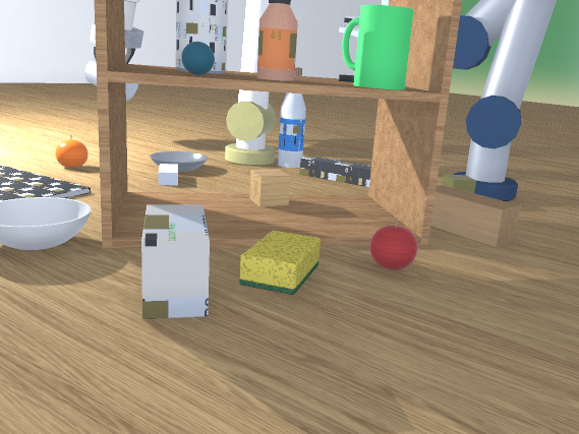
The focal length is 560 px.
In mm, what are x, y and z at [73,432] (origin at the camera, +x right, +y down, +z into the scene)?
(-150, 151, 398)

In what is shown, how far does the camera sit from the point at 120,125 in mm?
843

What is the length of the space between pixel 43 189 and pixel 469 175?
32.66 inches

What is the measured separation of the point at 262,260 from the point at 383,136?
446 millimetres

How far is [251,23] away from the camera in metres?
1.251

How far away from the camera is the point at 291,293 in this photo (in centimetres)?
63.6

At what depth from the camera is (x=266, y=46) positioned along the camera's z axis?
2.499 feet

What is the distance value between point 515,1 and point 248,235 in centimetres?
72.1

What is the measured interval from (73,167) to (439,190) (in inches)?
28.98

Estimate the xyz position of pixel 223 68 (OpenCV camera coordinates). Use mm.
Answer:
(-97, -219, 828)

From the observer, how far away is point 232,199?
3.184ft

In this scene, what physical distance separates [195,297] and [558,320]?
399 millimetres

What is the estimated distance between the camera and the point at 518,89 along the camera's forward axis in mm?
1093

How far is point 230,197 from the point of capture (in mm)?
983

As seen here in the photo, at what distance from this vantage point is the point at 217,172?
48.41 inches

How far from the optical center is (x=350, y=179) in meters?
1.202

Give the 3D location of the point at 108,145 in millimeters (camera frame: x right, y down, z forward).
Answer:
(-225, -89, 706)

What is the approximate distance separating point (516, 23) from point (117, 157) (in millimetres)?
788
